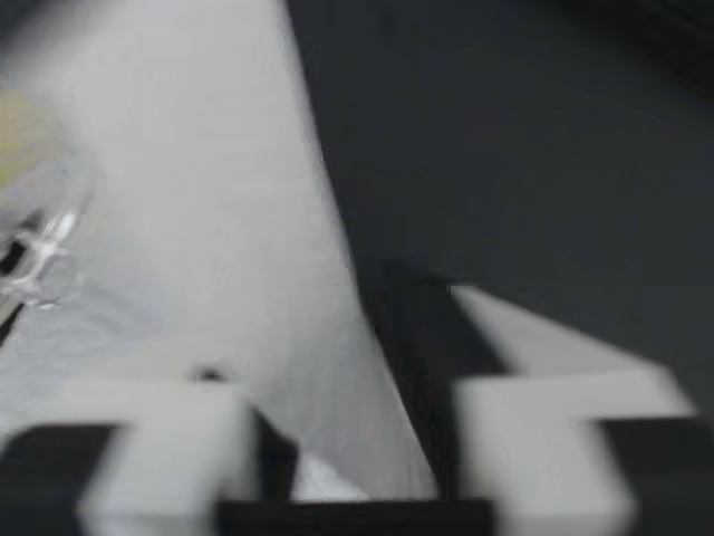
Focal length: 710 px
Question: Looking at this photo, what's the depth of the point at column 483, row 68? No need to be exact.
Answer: approx. 22 cm

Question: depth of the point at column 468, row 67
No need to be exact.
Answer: approx. 22 cm

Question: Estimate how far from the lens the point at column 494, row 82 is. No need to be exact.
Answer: approx. 22 cm

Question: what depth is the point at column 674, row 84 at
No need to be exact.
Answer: approx. 22 cm

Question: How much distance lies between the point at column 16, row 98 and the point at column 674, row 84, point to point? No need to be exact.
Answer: approx. 20 cm

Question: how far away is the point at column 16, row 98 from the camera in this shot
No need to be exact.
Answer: approx. 20 cm

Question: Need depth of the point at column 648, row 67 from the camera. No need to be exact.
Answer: approx. 22 cm

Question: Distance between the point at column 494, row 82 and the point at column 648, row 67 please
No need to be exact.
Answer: approx. 5 cm

